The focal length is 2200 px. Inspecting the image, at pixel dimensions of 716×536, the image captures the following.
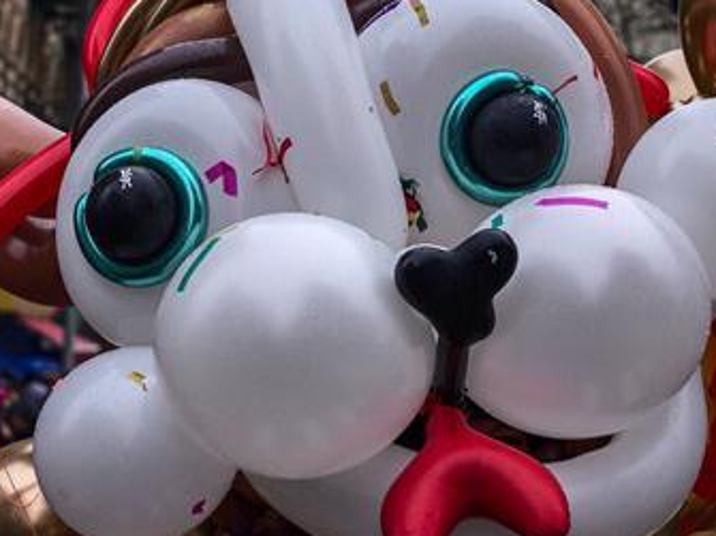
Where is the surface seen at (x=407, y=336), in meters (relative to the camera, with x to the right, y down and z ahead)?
(0.06, 0.08, 2.57)

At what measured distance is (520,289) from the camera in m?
2.60

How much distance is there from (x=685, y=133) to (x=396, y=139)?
1.22 feet

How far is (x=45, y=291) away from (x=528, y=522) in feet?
3.12

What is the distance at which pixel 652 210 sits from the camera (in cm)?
272

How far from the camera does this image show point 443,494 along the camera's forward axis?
103 inches

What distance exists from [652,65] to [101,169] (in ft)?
3.35

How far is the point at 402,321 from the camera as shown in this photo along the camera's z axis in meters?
2.57

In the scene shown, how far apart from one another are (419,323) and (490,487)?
22 centimetres

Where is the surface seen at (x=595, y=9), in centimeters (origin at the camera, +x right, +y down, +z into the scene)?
(33, -36, 304)

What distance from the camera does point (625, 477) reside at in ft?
9.10

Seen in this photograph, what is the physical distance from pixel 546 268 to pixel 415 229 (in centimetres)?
28

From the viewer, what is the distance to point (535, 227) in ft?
8.61

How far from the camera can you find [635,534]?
9.24 ft

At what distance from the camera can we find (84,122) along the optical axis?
3000 mm

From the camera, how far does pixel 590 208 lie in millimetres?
2645

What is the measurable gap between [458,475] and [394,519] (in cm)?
9

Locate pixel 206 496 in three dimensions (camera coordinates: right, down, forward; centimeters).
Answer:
(-19, 29, 279)
